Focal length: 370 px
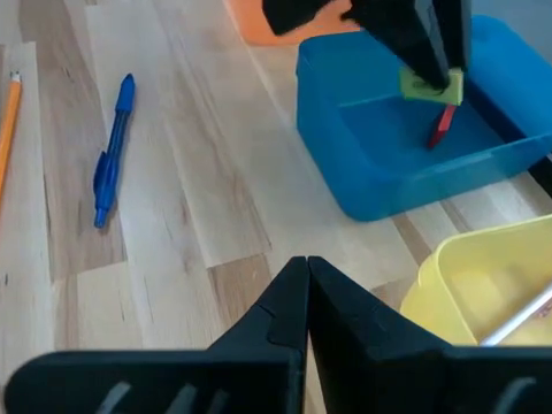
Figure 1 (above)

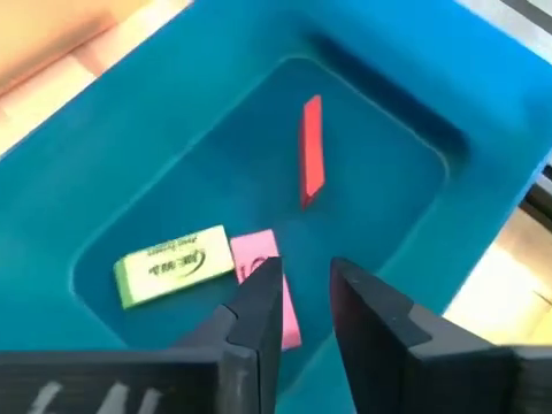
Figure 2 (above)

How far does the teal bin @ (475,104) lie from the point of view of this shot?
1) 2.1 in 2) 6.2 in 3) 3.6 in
2) 6.2 in
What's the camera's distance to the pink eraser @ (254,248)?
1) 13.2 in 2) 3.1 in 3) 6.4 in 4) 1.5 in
3) 6.4 in
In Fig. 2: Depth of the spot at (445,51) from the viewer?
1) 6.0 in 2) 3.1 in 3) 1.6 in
1) 6.0 in
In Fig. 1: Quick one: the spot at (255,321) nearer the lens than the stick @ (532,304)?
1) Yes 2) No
1) Yes
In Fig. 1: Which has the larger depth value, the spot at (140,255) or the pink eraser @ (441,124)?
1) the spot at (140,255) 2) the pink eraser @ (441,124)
2) the pink eraser @ (441,124)
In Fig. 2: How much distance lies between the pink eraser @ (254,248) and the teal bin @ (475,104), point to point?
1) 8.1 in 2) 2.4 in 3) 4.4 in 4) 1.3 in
3) 4.4 in
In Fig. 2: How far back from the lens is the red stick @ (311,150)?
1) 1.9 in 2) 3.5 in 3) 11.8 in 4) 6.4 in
4) 6.4 in
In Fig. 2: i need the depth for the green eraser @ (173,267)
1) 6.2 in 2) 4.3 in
1) 6.2 in
